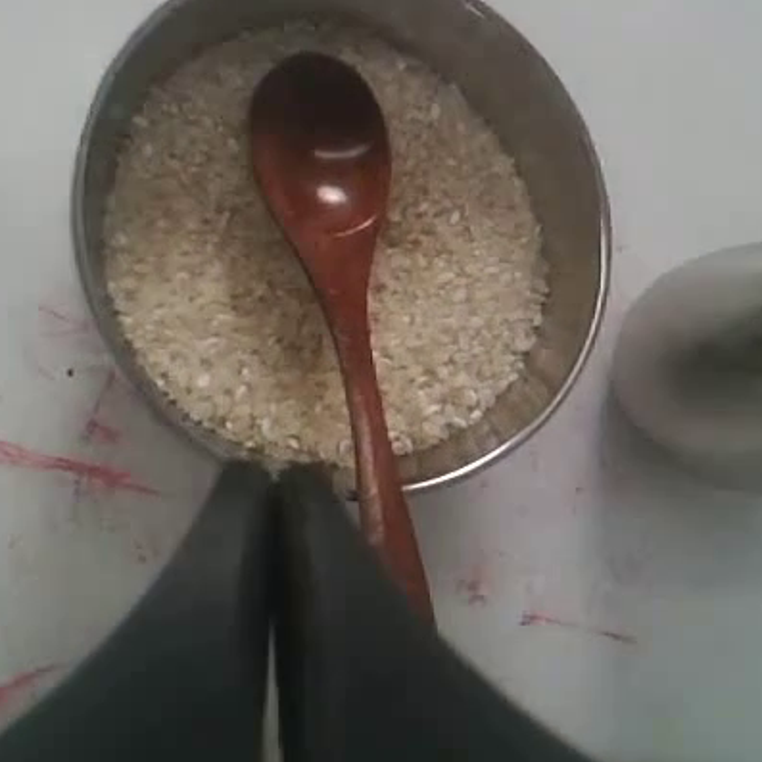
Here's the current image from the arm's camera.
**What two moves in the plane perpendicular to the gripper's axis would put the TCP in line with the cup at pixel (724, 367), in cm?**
The alignment correction needed for the cup at pixel (724, 367) in gripper coordinates is 12.6 cm to the right and 3.7 cm down.

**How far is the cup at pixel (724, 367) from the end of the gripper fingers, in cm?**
About 19.4 cm from the cup at pixel (724, 367).

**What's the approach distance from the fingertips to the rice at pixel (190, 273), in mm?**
123 mm along the approach axis.

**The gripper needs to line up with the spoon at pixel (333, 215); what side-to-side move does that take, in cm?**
Something like 1.4 cm to the right.

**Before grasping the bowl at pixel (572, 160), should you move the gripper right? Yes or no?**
Yes.

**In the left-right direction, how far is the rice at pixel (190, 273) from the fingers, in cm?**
It comes to 2.1 cm to the left.

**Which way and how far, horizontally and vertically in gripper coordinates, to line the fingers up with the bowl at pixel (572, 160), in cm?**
You'd move 7.7 cm to the right and 2.2 cm up.

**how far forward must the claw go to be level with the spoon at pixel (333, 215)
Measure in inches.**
Looks like 4.8 in.

